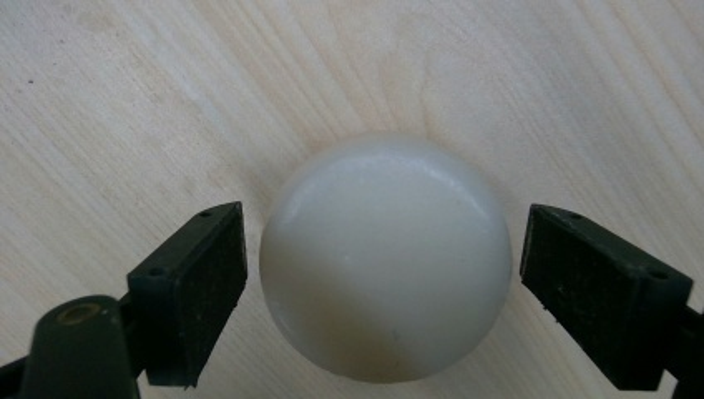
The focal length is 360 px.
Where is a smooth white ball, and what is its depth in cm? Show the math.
Location: (384, 255)
Edge pixels: (261, 258), (510, 258)
Apparent size = 510 - 261 = 249 px
True size ~ 5.6 cm
Depth = focal length * true size / apparent size = 360 * 5.6 / 249 = 8.1 cm
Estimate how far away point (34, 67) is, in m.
0.113
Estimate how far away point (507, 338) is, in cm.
13.2
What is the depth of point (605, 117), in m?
0.117
